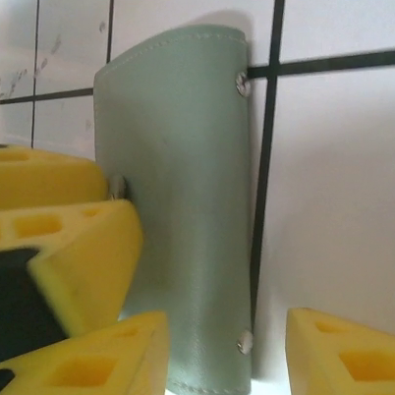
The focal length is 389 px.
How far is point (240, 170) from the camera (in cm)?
11.4
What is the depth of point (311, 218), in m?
0.102
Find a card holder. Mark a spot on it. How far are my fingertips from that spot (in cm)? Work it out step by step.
Where the fingertips would meet: at (227, 329), depth ≈ 9.3 cm
Card holder: at (180, 182), depth ≈ 11.5 cm
Ahead = object depth - fingertip depth = 11.5 - 9.3 = 2.2 cm
Right of the fingertips ≈ -1.3 cm
Down from the fingertips ≈ -3.5 cm
Total distance = sqrt(ahead^2 + right^2 + down^2) = sqrt(2.2^2 + (-1.3)^2 + (-3.5)^2) = 4.3 cm
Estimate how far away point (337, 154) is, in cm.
9.6
